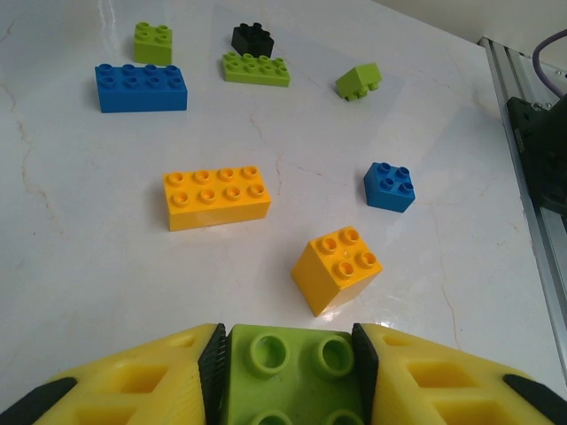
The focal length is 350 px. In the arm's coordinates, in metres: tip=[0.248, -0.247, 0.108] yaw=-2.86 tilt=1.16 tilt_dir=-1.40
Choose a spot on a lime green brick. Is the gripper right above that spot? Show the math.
Lime green brick: at (292, 376)
Where the gripper would land: (289, 341)
Gap right in the image ~ -0.001 m
Gap up in the image ~ -0.012 m
Image right, in the arm's axes = (cos(yaw), sin(yaw)) = (cos(-2.86), sin(-2.86)) = (-0.961, -0.278)
Image up, in the arm's axes = (-sin(yaw), cos(yaw)) = (0.278, -0.961)
Move = gap right * image right + gap up * image up = -0.001 * (-0.961, -0.278) + (-0.012) * (0.278, -0.961) = (-0.002, 0.012) m
New position = tip + move = (0.248, -0.247) + (-0.002, 0.012) = (0.246, -0.235) m
Distance to move = sqrt((-0.002)**2 + 0.012**2) = 0.012 m
Lined up (within 0.02 m)? 0.012 < 0.02, so yes
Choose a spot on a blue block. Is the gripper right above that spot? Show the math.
Blue block: at (128, 88)
Where the gripper would land: (289, 341)
Gap right in the image ~ -0.103 m
Gap up in the image ~ 0.202 m
Image right, in the arm's axes = (cos(yaw), sin(yaw)) = (cos(-2.86), sin(-2.86)) = (-0.961, -0.278)
Image up, in the arm's axes = (-sin(yaw), cos(yaw)) = (0.278, -0.961)
Move = gap right * image right + gap up * image up = -0.103 * (-0.961, -0.278) + 0.202 * (0.278, -0.961) = (0.155, -0.165) m
New position = tip + move = (0.248, -0.247) + (0.155, -0.165) = (0.403, -0.412) m
Distance to move = sqrt(0.155**2 + (-0.165)**2) = 0.226 m
Lined up (within 0.02 m)? 0.226 >= 0.02, so no
